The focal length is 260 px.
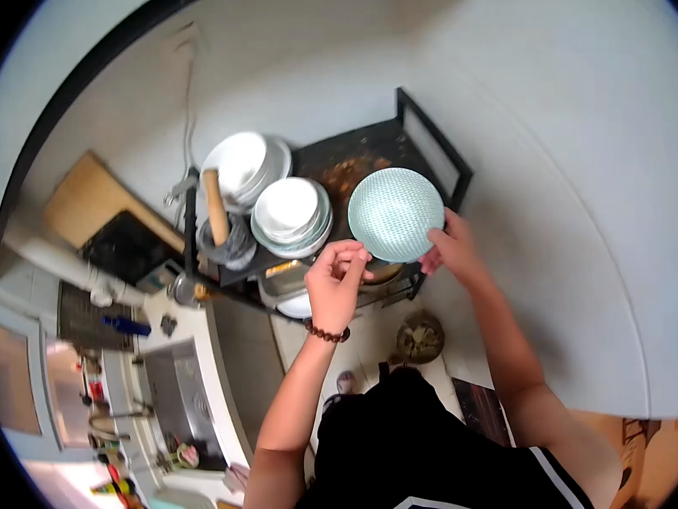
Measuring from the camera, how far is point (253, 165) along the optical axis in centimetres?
60.1

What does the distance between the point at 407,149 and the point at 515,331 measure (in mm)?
483

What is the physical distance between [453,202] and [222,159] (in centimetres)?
56.3

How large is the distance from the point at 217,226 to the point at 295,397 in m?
0.342

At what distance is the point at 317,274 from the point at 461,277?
20.9 cm

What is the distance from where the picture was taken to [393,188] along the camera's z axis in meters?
0.394

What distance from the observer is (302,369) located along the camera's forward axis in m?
0.341

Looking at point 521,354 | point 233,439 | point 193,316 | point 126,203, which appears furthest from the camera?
point 193,316

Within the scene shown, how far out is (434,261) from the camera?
1.329ft

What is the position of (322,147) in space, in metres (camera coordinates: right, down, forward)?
(-0.047, -0.280, 0.645)

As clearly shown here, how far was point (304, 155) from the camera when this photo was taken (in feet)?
2.116

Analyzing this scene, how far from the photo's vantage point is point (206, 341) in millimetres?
852

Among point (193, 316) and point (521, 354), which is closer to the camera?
point (521, 354)

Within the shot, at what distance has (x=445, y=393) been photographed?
4.325 ft

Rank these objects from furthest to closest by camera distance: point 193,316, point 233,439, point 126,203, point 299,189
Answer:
point 193,316 → point 233,439 → point 126,203 → point 299,189

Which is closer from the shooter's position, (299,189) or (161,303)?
(299,189)

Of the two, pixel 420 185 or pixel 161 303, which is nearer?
pixel 420 185

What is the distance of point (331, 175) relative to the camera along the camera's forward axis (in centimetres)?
60.2

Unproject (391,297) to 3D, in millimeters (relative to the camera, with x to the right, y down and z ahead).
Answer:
(292, 241, 1430)

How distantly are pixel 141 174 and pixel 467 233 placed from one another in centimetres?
84.4

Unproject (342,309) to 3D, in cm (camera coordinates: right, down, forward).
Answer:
(0.4, 7.4, 34.5)

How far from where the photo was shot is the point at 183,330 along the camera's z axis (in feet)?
2.929

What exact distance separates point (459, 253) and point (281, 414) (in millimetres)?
357
